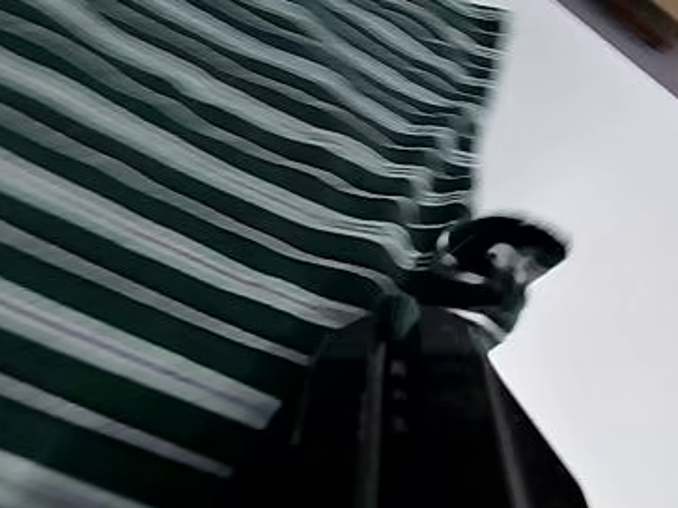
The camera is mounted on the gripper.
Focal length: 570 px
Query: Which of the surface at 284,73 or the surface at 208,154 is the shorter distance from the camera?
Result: the surface at 208,154
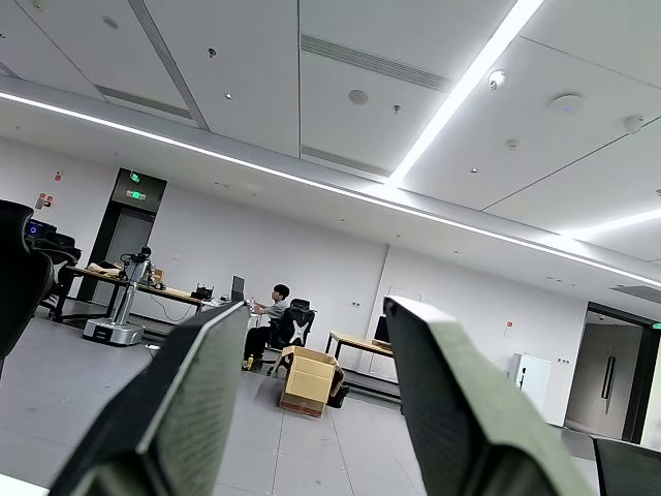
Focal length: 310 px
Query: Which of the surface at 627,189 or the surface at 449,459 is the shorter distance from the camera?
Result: the surface at 449,459
